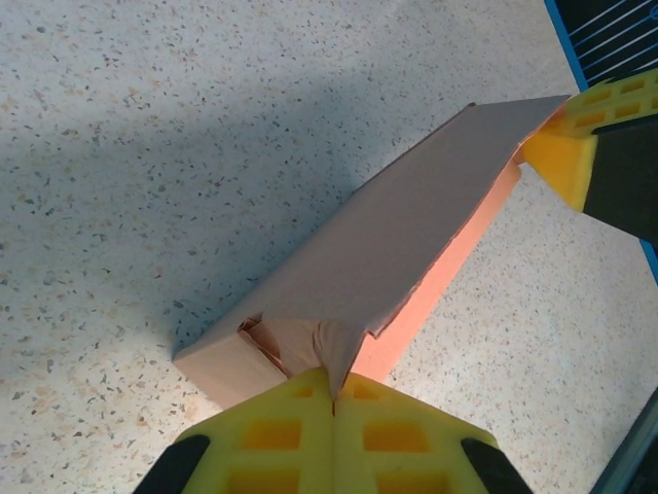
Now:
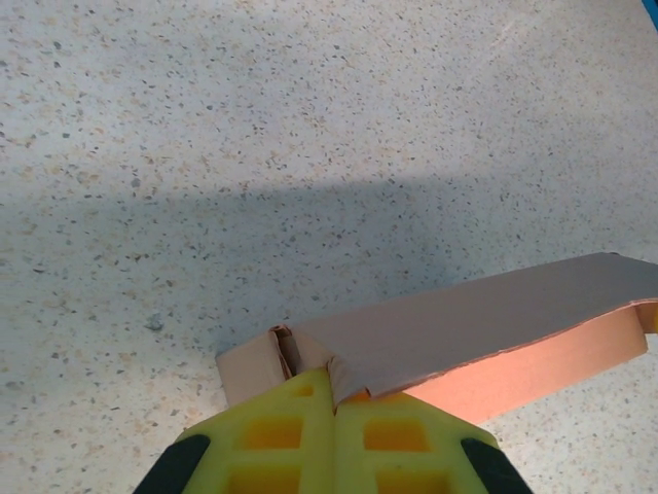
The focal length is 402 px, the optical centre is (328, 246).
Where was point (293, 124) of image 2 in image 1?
[156, 56]
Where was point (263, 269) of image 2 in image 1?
[126, 223]
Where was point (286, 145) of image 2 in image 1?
[148, 81]
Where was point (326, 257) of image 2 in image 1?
[203, 208]
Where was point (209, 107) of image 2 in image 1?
[39, 29]
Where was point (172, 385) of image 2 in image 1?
[12, 364]
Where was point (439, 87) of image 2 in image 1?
[327, 24]
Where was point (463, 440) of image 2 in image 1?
on the gripper
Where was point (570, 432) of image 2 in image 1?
[458, 364]
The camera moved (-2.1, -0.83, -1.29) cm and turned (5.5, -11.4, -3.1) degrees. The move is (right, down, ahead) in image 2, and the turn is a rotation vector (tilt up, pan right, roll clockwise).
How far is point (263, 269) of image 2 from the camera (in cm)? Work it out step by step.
In image 1: (126, 223)
Lens distortion: small
Corrected for the turn = (126, 223) rotated by (-5.5, 11.4, 3.1) degrees = (219, 254)
Shift in x = 219 - 263 = -44 px
Pixels from centre = 219 - 328 = -109 px
Depth = (focal length × move right - pixels from centre × move ahead) / shift = (402 × (-2.1) - (-109) × (-1.29)) / (-44) = (-844.2 - 140.61) / (-44) = -984.81 / (-44) = 22.4 cm
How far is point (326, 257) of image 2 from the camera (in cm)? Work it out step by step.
In image 1: (203, 208)
Lens distortion: small
Corrected for the turn = (203, 208) rotated by (-5.5, 11.4, 3.1) degrees = (288, 243)
Shift in x = 288 - 326 = -38 px
Pixels from centre = 288 - 328 = -40 px
Depth = (focal length × move right - pixels from centre × move ahead) / shift = (402 × (-2.1) - (-40) × (-1.29)) / (-38) = (-844.2 - 51.6) / (-38) = -895.8 / (-38) = 23.6 cm
